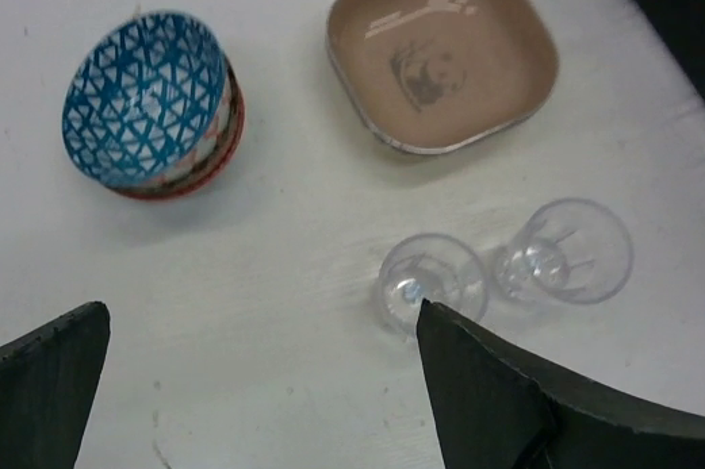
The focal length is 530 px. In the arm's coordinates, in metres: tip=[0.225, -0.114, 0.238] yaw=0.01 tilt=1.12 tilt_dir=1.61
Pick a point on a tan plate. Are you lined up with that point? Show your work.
Tan plate: at (441, 46)
Spot straight below the gripper: (287, 381)
Gap right in the picture ~ 0.117 m
Gap up in the picture ~ 0.247 m
Picture right, in the arm's axes = (cos(yaw), sin(yaw)) = (cos(0.01), sin(0.01)) = (1.000, 0.010)
Picture up, in the arm's axes = (-sin(yaw), cos(yaw)) = (-0.010, 1.000)
Move = gap right * picture right + gap up * picture up = 0.117 * (1.000, 0.010) + 0.247 * (-0.010, 1.000) = (0.115, 0.248) m
Goal = tip + move = (0.225, -0.114) + (0.115, 0.248) = (0.340, 0.134) m
Length of the move = sqrt(0.115**2 + 0.248**2) = 0.273 m
Lined up (within 0.02 m)? 0.273 >= 0.02, so no
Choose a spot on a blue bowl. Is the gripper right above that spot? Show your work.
Blue bowl: at (145, 96)
Spot straight below the gripper: (287, 381)
Gap right in the picture ~ -0.100 m
Gap up in the picture ~ 0.194 m
Picture right, in the arm's axes = (cos(yaw), sin(yaw)) = (cos(0.01), sin(0.01)) = (1.000, 0.010)
Picture up, in the arm's axes = (-sin(yaw), cos(yaw)) = (-0.010, 1.000)
Move = gap right * picture right + gap up * picture up = -0.100 * (1.000, 0.010) + 0.194 * (-0.010, 1.000) = (-0.102, 0.193) m
Goal = tip + move = (0.225, -0.114) + (-0.102, 0.193) = (0.123, 0.079) m
Length of the move = sqrt((-0.102)**2 + 0.193**2) = 0.218 m
Lined up (within 0.02 m)? 0.218 >= 0.02, so no
